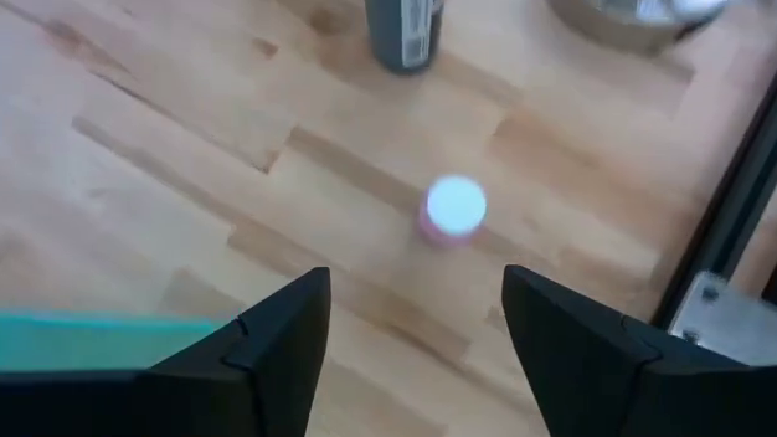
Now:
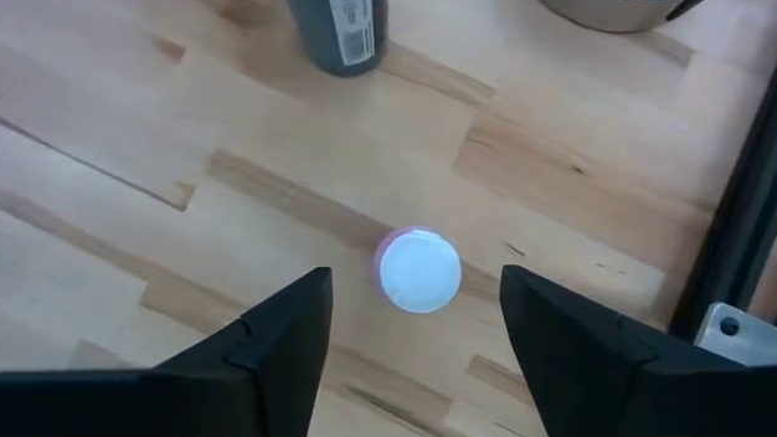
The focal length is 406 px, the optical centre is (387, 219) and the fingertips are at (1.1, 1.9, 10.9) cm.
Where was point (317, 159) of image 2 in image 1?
[375, 139]
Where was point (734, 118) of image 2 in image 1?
[729, 128]
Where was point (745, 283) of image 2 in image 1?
[727, 262]
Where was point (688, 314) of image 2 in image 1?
[678, 286]
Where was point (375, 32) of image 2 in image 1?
[430, 41]
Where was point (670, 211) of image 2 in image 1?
[669, 201]
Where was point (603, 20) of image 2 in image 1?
[620, 43]
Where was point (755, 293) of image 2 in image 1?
[738, 274]
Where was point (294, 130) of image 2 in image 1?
[359, 116]
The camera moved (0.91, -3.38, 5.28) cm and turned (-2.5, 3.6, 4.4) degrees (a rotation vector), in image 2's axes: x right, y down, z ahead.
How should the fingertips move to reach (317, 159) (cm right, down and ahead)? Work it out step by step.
Same point in image 1: (375, 139)
Lens distortion: small
Without the rotation = (375, 139) rotated by (2.5, -3.6, -4.4) degrees = (342, 122)
Shift in y = 122 - 159 = -37 px
Pixels from centre = 122 - 219 = -97 px
Depth = (focal length · move down - pixels from centre · move ahead) / shift = (406 · (-3.38) - (-97) · 5.28) / (-37) = (-1372.28 - (-512.16)) / (-37) = -860.12 / (-37) = 23.2 cm
Right of the camera = (x - centre x) · depth / focal length = (317 - 387) · 23.2 / 406 = -4.0 cm
Down from the camera = (y - centre y) · depth / focal length = (159 - 219) · 23.2 / 406 = -3.4 cm
From the fingertips = (right, down, depth) - fingertips = (-4.0, -3.4, 23.2) - (1.1, 1.9, 10.9) = (-5.1, -5.3, 12.3) cm
If I closed now, would that point be between the fingertips? no
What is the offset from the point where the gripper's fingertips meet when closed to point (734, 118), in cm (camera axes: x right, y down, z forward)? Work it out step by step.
Same point in image 1: (729, 128)
Lens distortion: small
Without the rotation = (729, 128) rotated by (2.5, -3.6, -4.4) degrees = (683, 90)
Shift in x = 683 - 734 = -51 px
Pixels from centre = 683 - 387 = 296 px
Depth = (focal length · move right - pixels from centre · move ahead) / shift = (406 · 0.91 - 296 · 5.28) / (-51) = (369.46 - 1562.88) / (-51) = -1193.42 / (-51) = 23.4 cm
Right of the camera ≈ 20.3 cm
Down from the camera ≈ -5.9 cm
From the fingertips = (right, down, depth) - fingertips = (20.3, -5.9, 23.4) - (1.1, 1.9, 10.9) = (19.2, -7.8, 12.5) cm
If I closed now, would that point be between the fingertips? no
